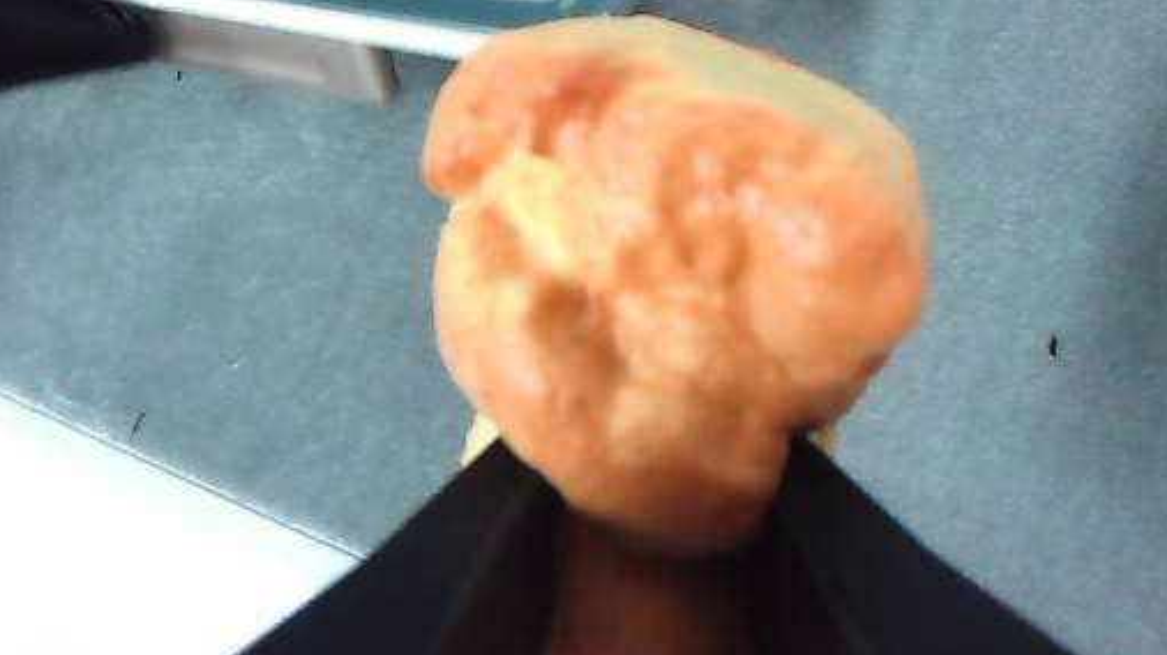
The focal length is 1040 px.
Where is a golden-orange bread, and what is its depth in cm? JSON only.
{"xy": [683, 257], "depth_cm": 9.0}
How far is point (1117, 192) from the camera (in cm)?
30.4
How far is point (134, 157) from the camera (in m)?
0.477
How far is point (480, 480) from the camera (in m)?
0.098
